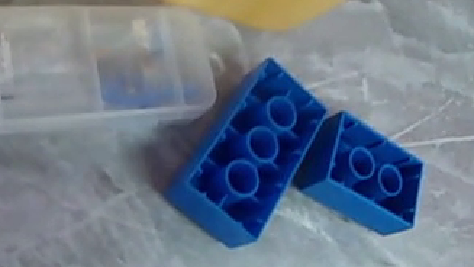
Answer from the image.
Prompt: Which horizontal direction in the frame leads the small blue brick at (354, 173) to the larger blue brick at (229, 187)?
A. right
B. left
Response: B

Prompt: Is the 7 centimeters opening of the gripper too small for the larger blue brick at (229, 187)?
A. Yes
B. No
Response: B

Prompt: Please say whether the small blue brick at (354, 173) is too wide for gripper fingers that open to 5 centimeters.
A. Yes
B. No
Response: B

